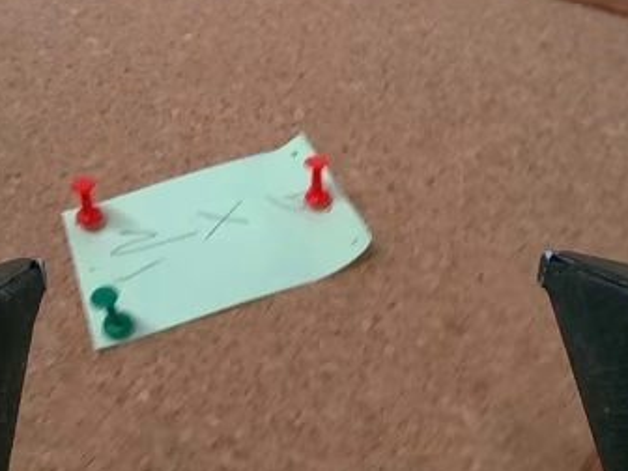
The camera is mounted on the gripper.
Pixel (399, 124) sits 23.4 cm from the camera.
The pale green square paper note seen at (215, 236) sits 20.1 cm from the camera.
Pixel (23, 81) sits 25.1 cm from the camera.
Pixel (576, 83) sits 24.8 cm from the camera.
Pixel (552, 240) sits 20.3 cm from the camera.
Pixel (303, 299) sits 18.9 cm from the camera.
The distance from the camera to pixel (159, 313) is 18.4 cm.
